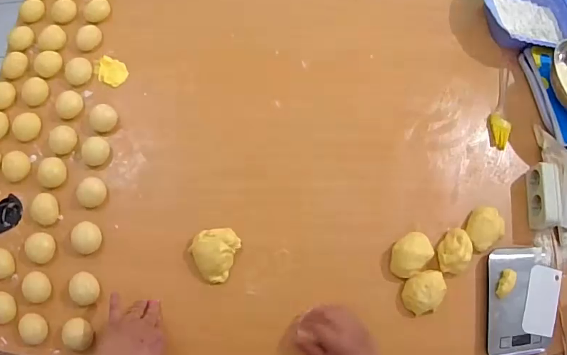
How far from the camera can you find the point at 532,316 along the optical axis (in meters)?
0.611

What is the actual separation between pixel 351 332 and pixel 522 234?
1.178 feet

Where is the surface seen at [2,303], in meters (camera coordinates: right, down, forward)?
(-0.406, 0.196, 0.536)

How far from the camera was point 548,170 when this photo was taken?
0.658 metres

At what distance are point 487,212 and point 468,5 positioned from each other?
0.444 m

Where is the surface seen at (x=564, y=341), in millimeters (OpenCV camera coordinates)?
(501, 286, 613)

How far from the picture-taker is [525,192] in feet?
2.257

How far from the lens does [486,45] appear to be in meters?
0.790

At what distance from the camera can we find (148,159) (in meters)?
0.653

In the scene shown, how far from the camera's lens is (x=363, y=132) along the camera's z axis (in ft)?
2.332

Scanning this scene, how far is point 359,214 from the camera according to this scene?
0.665 meters

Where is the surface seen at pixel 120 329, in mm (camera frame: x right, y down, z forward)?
(-189, 186, 479)

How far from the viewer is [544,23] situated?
0.774 metres

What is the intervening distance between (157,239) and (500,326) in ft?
1.794

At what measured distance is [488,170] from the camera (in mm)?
699
